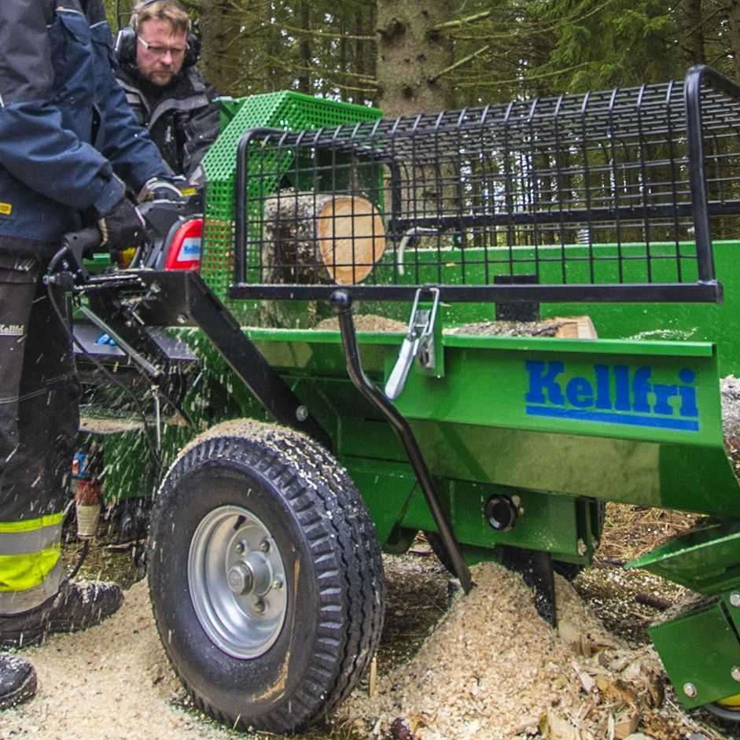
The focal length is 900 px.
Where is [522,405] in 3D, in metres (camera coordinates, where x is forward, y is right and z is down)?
(2.19, 0.37, 0.08)

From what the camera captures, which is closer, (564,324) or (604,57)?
(564,324)

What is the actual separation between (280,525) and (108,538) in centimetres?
184

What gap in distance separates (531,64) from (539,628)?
13115 mm

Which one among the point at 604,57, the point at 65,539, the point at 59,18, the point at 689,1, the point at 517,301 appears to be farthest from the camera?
the point at 689,1

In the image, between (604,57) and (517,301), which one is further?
(604,57)

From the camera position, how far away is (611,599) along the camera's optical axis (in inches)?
131

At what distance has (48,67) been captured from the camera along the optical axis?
251 cm

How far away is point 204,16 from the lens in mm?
7598

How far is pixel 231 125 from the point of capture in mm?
3054

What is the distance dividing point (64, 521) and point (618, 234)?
95.4 inches

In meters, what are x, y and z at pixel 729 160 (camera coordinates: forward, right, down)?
(2.66, 1.09, -0.64)

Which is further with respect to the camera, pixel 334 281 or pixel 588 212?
pixel 334 281

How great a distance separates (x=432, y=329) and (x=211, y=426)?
3.62ft

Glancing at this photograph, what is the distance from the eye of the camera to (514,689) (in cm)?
243

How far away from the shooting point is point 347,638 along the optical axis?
2237mm

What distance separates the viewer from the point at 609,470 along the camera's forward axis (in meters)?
2.13

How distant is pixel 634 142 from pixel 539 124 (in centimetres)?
45

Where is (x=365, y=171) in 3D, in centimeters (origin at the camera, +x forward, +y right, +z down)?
(326, -2, -73)

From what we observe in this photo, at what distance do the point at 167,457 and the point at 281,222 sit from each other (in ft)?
3.45

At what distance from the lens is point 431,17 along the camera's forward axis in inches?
217

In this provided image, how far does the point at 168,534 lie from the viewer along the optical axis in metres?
2.58

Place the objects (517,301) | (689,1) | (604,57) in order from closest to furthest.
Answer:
1. (517,301)
2. (604,57)
3. (689,1)
